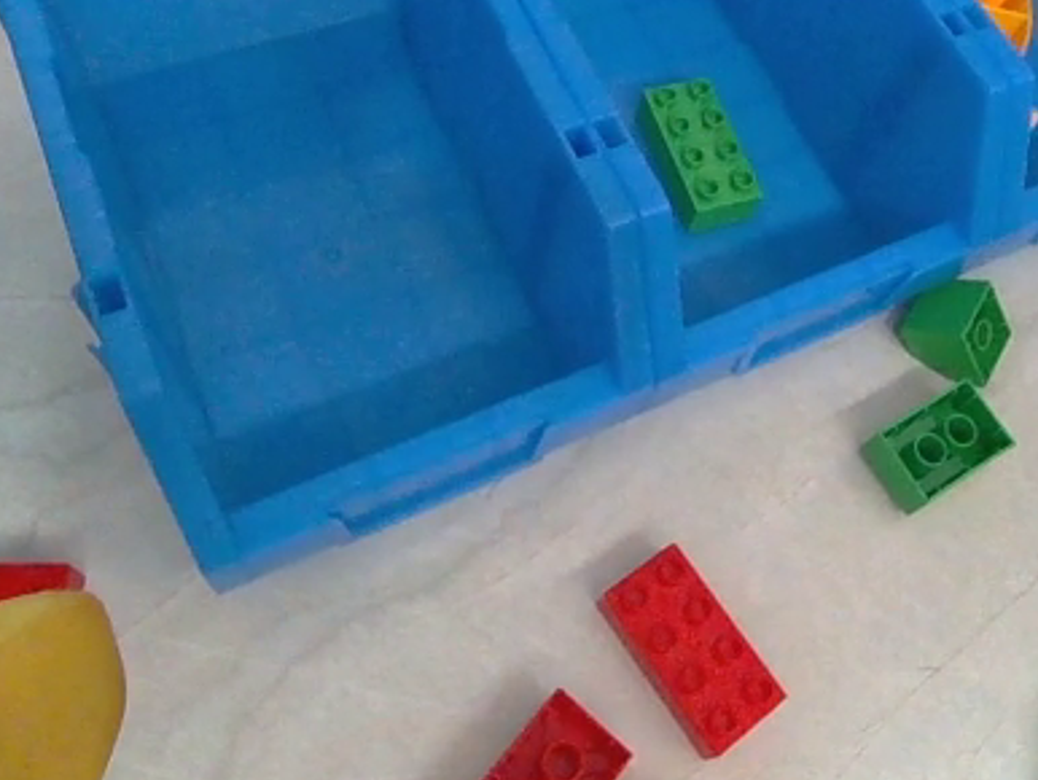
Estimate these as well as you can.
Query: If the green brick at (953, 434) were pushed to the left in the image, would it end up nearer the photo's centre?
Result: yes
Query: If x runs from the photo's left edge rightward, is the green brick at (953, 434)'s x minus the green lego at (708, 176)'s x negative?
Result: no
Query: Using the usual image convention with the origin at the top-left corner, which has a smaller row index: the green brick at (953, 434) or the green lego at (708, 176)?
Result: the green lego
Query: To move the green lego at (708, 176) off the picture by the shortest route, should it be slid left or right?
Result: right
